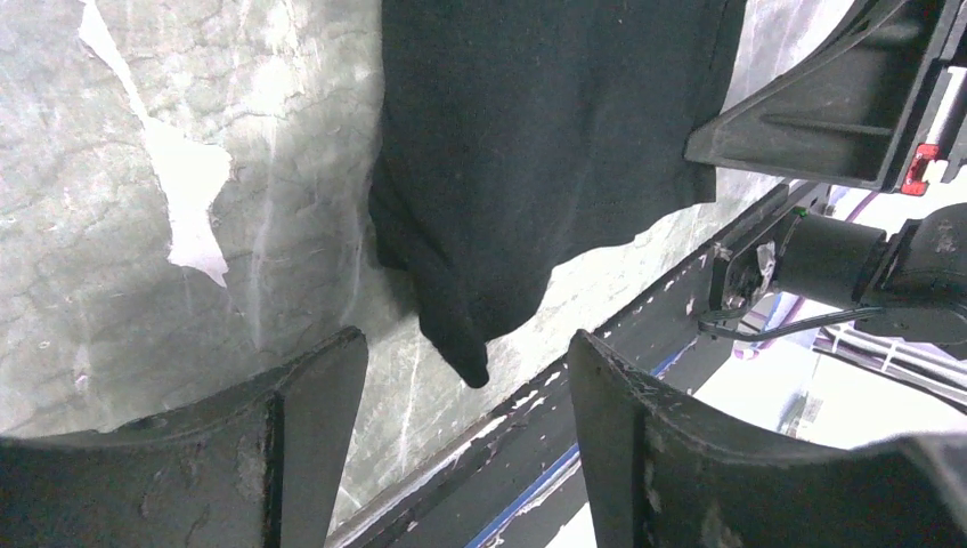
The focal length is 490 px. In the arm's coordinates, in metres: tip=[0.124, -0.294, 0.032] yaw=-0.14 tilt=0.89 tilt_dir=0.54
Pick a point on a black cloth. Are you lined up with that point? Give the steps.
Black cloth: at (552, 94)
Spot straight below the gripper: (461, 334)
Gap right in the picture ≈ 0.048 m
Gap up in the picture ≈ 0.068 m
Picture right, in the arm's axes = (cos(yaw), sin(yaw)) = (cos(-0.14), sin(-0.14)) = (0.990, -0.140)
Picture up, in the arm's axes = (-sin(yaw), cos(yaw)) = (0.140, 0.990)
Move = gap right * picture right + gap up * picture up = 0.048 * (0.990, -0.140) + 0.068 * (0.140, 0.990) = (0.057, 0.061) m
Target = tip + move = (0.124, -0.294) + (0.057, 0.061) = (0.181, -0.233) m
Distance to move = sqrt(0.057^2 + 0.061^2) = 0.083 m
Lined up (within 0.02 m)? 0.083 >= 0.02, so no
